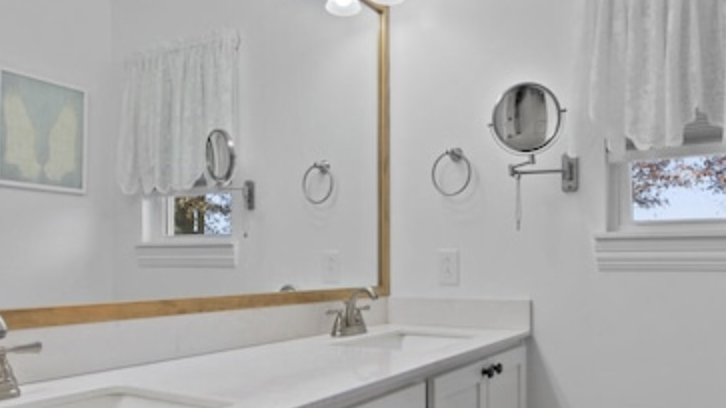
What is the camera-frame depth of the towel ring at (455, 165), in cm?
224.6
